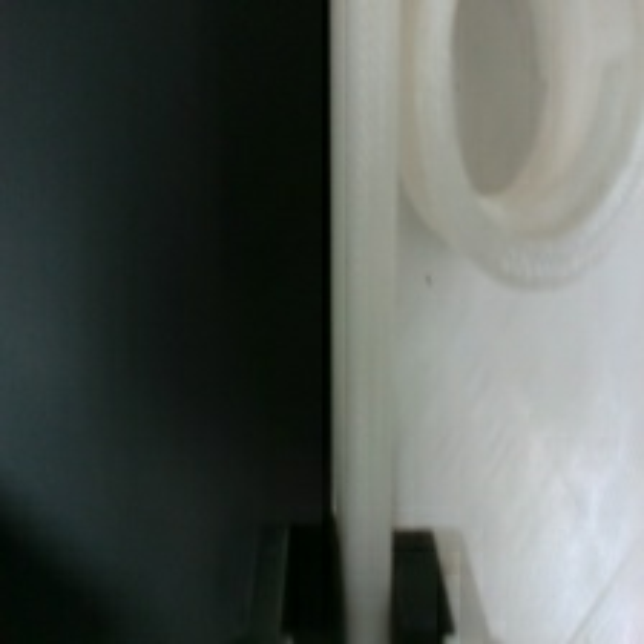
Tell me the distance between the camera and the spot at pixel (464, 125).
10.3cm
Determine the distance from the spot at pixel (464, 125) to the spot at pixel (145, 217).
7.1cm
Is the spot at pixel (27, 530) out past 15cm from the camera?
no
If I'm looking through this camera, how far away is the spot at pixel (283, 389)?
10.2cm
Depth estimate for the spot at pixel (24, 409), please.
10.1cm
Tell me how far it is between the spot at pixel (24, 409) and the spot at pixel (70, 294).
1.9cm
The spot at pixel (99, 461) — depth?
10.2cm
